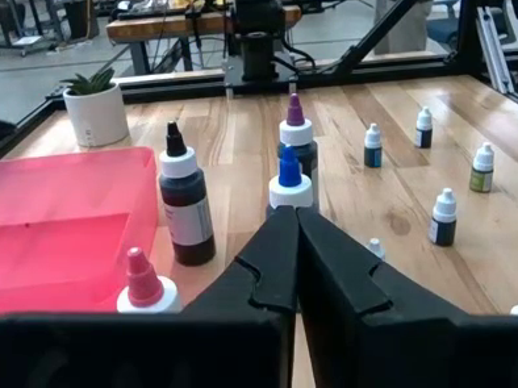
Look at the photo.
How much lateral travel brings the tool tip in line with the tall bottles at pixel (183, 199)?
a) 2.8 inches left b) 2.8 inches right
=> a)
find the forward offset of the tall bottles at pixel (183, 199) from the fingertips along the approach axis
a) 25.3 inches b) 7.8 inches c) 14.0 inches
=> b)
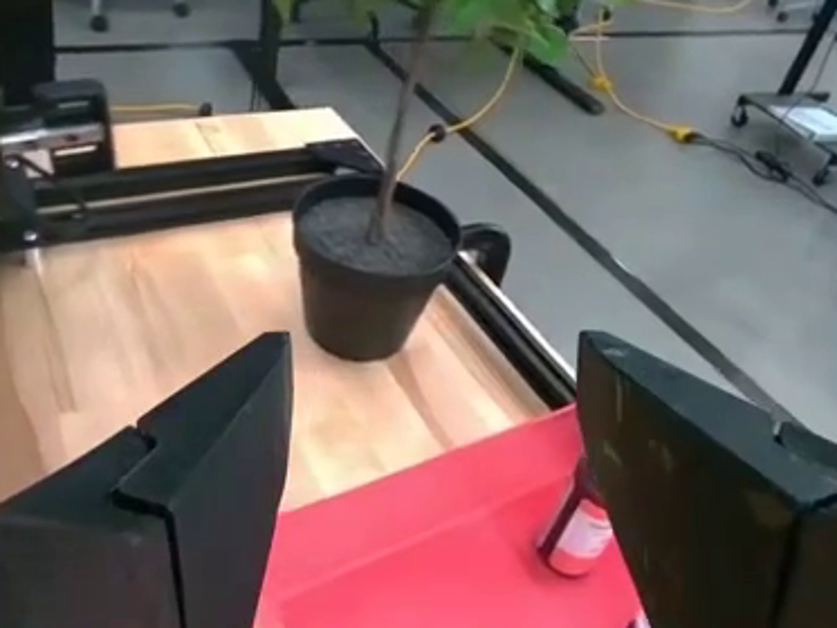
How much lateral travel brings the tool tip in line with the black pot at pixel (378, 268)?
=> 0.3 inches left
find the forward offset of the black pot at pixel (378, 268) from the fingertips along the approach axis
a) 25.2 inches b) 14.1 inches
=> b)
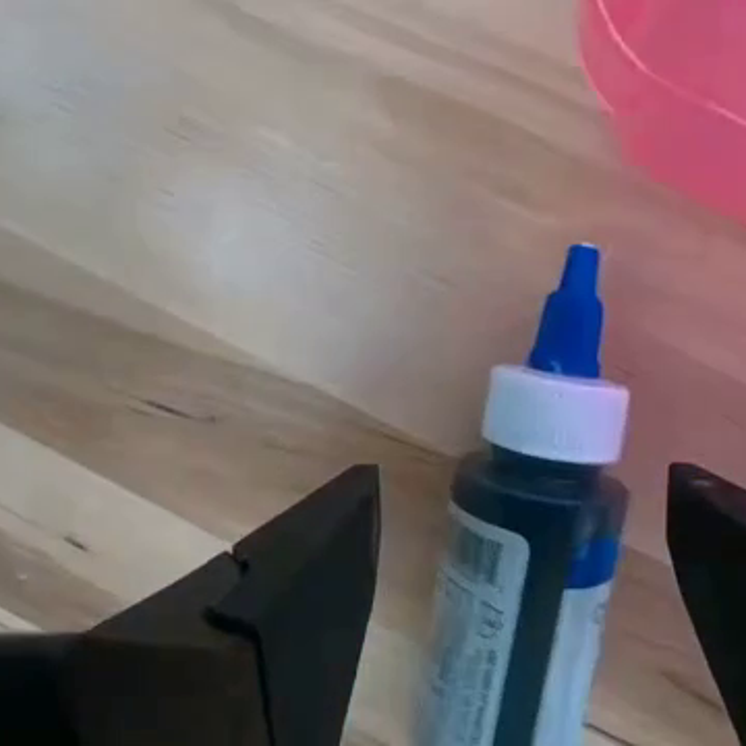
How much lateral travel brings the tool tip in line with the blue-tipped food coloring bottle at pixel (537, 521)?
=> 0.1 inches right
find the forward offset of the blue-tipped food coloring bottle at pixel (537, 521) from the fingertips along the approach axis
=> 0.4 inches
